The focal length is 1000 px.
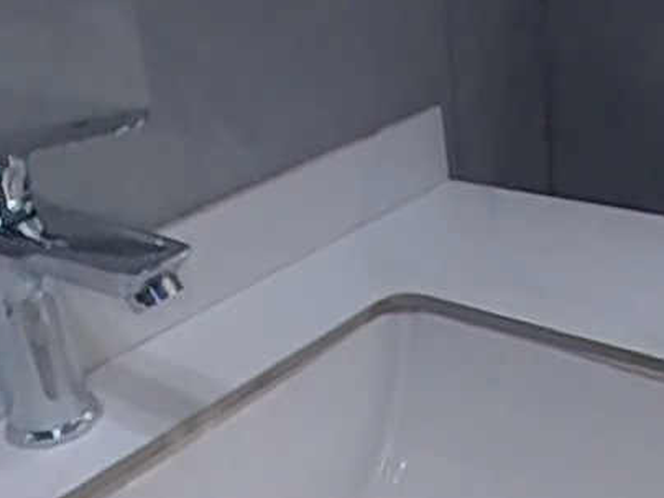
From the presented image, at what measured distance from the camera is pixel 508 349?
1.950 ft

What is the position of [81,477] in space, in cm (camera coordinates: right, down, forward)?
(-12.5, 11.4, 50.7)

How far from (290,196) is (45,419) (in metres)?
0.273

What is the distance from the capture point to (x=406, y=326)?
2.088 ft

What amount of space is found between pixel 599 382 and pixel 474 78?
0.990 feet

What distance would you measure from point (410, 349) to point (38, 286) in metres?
0.241

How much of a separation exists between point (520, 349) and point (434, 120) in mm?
232

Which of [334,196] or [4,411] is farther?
[334,196]

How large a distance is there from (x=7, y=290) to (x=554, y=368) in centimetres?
30.3

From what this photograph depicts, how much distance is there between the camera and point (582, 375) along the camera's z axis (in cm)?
56.4

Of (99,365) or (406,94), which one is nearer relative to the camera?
(99,365)

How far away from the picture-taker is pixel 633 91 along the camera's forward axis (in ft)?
2.493

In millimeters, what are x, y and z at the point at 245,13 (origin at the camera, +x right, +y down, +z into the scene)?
(-70, -192, 826)

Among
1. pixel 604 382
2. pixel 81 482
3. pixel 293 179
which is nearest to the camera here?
pixel 81 482

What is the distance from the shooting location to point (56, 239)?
48.2 centimetres

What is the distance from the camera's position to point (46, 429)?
54.4 centimetres

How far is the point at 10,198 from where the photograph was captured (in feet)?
1.641

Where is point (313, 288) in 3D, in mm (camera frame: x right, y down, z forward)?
(-13, 27, 693)

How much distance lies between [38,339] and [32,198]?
0.073 metres

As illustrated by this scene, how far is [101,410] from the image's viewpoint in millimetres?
559

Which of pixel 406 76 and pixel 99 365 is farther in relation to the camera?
pixel 406 76

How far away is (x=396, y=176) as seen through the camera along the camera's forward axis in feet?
2.498

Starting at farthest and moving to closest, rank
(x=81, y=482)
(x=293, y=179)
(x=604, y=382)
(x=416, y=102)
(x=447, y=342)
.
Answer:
(x=416, y=102)
(x=293, y=179)
(x=447, y=342)
(x=604, y=382)
(x=81, y=482)
